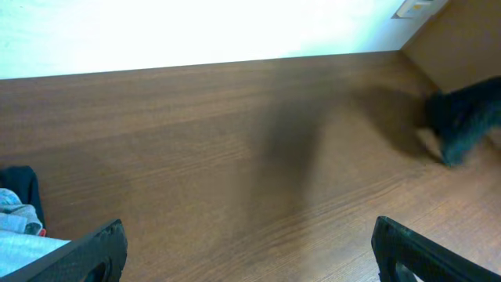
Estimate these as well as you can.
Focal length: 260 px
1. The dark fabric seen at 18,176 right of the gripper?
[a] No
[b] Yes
[a]
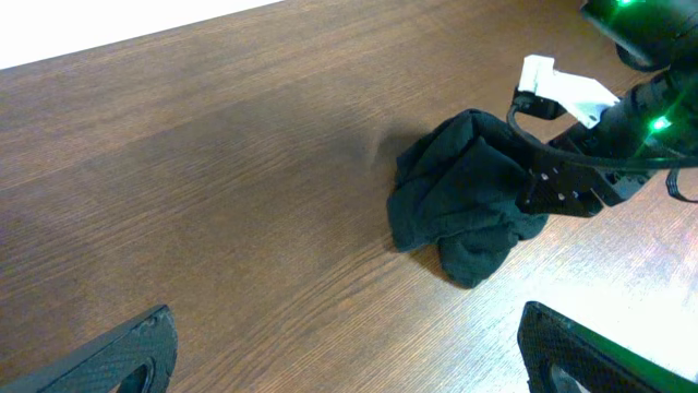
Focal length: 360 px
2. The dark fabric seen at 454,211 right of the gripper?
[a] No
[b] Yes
[b]
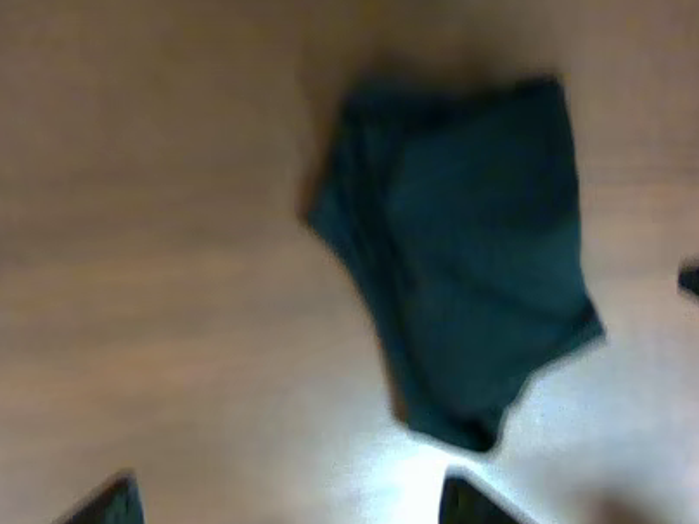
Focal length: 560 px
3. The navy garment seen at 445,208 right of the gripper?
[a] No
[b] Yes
[b]
